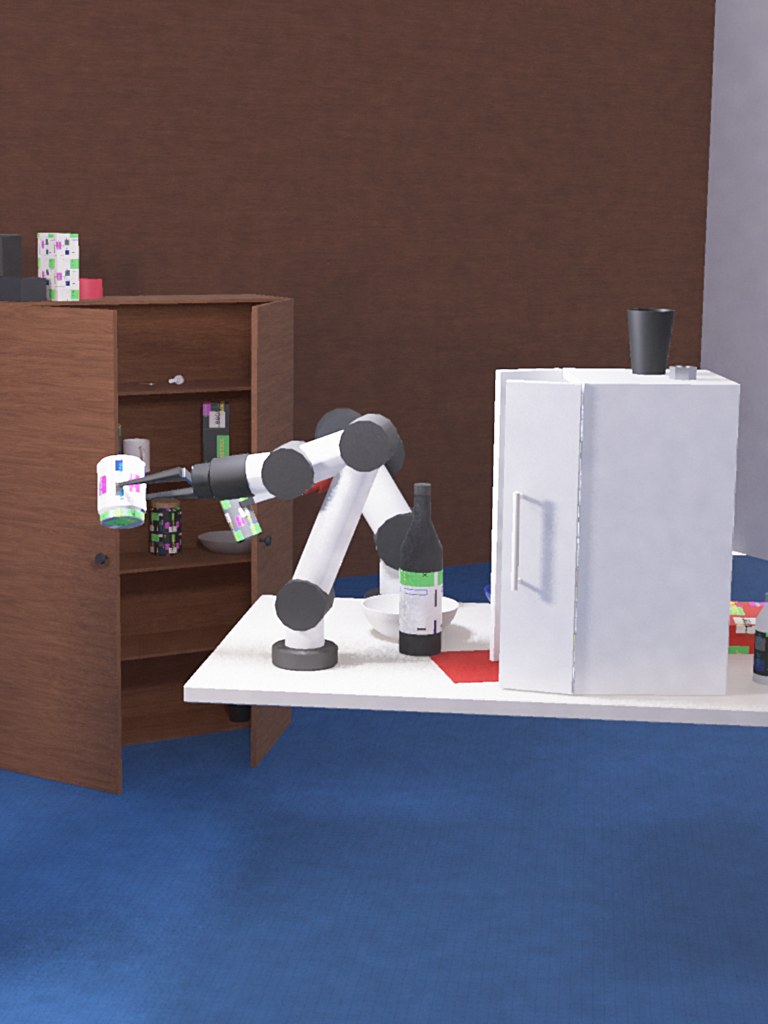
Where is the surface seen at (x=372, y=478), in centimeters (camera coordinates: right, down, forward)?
(-1.9, -5.6, 309.8)

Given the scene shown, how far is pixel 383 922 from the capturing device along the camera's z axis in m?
3.703

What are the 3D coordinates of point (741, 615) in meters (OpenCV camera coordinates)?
(0.654, 0.189, 3.360)

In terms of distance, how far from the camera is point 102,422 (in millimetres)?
4336

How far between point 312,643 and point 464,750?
180.8 centimetres

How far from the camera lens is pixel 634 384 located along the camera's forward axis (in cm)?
291.9

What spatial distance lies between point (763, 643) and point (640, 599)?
0.252 metres

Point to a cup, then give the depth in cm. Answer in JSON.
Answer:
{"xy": [650, 340], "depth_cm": 305.3}

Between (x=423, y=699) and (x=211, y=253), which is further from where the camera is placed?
(x=211, y=253)

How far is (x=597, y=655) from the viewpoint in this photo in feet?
9.813

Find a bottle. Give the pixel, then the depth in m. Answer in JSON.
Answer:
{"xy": [421, 582], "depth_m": 3.216}

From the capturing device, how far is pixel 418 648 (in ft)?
10.616

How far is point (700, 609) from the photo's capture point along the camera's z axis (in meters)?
2.984

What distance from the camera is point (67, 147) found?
20.646ft

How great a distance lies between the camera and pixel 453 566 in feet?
24.113

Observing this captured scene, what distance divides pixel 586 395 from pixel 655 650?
434mm

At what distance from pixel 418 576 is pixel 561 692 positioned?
0.364 m

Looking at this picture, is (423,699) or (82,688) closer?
(423,699)

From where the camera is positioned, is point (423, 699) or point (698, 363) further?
point (698, 363)
